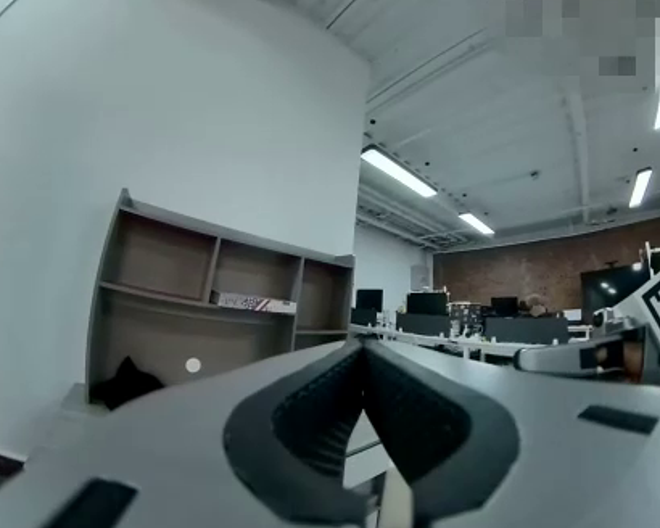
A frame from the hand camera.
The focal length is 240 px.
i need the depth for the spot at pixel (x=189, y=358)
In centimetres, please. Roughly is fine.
73 cm

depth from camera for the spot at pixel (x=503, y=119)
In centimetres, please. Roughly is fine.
203 cm

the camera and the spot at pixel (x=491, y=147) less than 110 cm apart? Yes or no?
No

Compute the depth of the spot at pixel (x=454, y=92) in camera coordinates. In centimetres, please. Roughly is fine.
188 cm

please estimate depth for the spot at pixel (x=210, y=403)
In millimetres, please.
65 mm

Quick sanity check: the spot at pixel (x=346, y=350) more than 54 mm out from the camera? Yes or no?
Yes

